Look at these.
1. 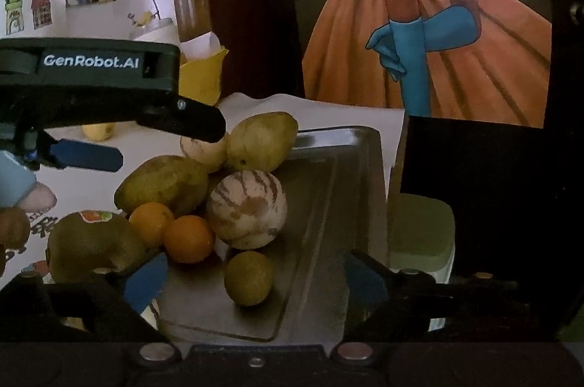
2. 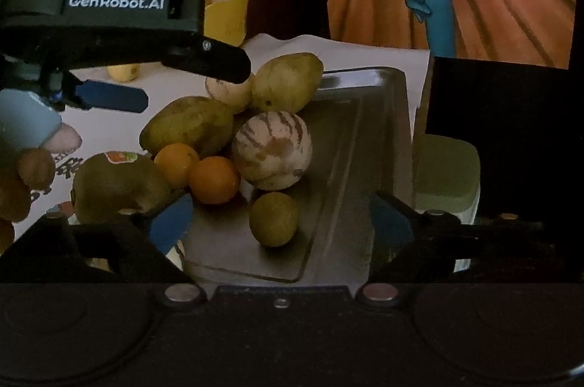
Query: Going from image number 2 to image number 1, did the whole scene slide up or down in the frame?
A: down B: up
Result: A
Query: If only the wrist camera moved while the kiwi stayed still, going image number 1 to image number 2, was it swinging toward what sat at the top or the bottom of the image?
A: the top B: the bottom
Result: B
